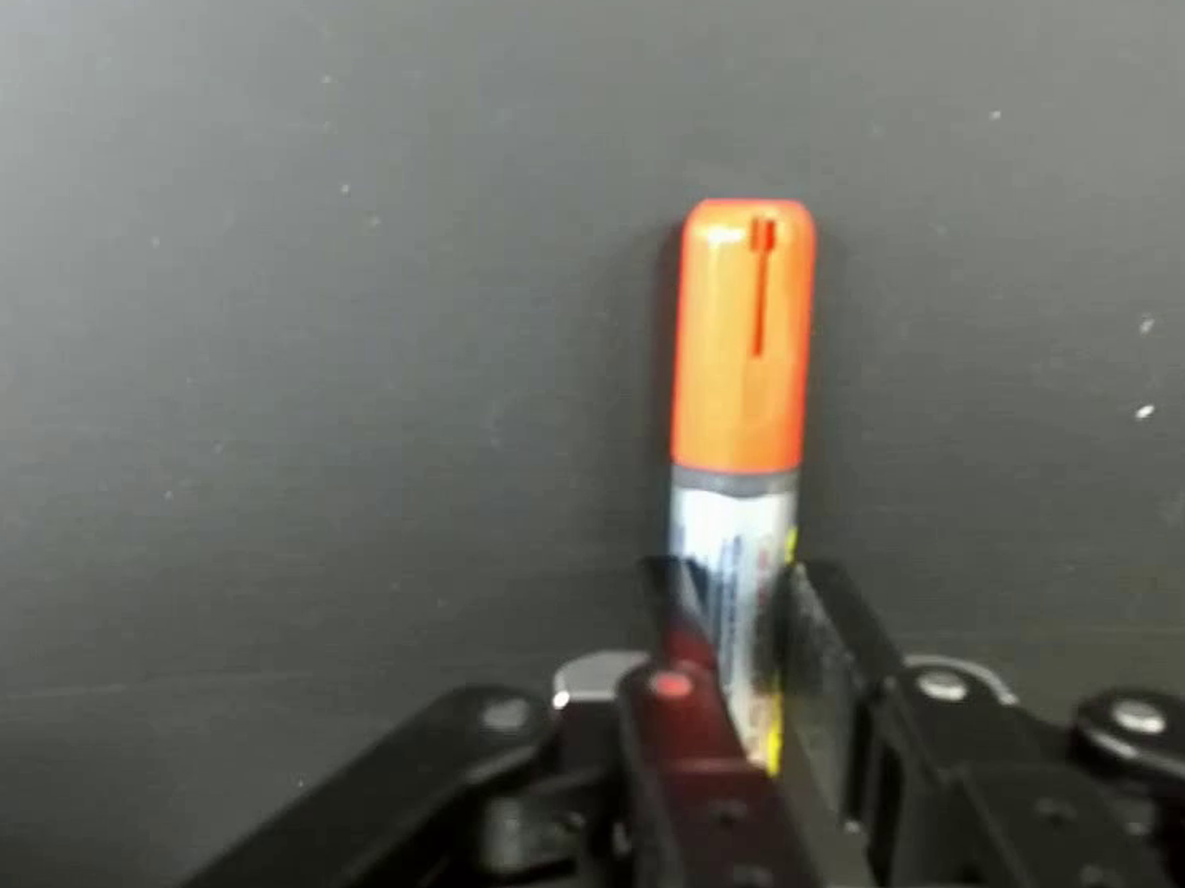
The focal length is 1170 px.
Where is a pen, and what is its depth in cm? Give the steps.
Pixel: (740, 346)
Endpoints: (669, 478), (798, 486)
Span in pixels = √((798 - 669)² + (486 - 478)²) = 129 px
Physical span ≈ 1.9 cm
Depth = focal length × physical span / span in pixels = 1170 × 1.9 / 129 = 17.2 cm
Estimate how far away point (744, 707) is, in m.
0.18
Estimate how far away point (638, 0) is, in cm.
16.1
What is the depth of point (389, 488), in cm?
18.0
